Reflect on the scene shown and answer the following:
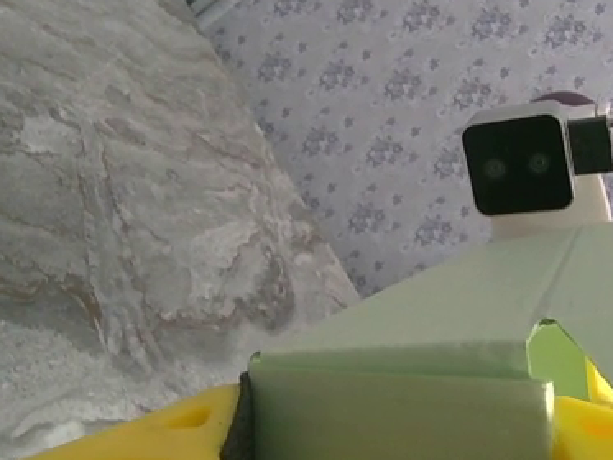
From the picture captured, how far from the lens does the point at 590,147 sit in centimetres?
24.0

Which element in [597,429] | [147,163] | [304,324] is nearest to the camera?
[597,429]

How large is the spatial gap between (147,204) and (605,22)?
20.58 inches

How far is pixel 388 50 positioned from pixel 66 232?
0.484m

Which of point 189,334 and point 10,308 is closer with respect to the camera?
point 10,308

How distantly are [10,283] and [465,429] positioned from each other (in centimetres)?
33.0

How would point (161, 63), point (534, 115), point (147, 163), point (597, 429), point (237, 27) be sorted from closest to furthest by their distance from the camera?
point (597, 429) < point (534, 115) < point (147, 163) < point (161, 63) < point (237, 27)

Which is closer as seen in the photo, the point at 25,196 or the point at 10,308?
the point at 10,308

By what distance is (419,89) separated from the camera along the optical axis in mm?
757

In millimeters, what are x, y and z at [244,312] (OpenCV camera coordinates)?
(-48, 65, 526)

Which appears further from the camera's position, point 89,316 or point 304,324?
point 304,324

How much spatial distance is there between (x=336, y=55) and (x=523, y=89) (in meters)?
0.235

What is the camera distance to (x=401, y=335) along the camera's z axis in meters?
0.085

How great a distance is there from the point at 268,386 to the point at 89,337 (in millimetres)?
319

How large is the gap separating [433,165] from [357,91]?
132mm

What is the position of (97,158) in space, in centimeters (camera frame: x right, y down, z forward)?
(-14.8, -5.2, 47.9)

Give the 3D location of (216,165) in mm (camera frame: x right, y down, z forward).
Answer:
(-85, -63, 629)

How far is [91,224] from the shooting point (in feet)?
1.427

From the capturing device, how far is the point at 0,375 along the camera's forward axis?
0.326 metres

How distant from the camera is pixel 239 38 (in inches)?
33.27

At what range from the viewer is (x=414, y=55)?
0.757m

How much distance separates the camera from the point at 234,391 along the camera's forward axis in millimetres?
91

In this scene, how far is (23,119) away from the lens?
43.6 cm
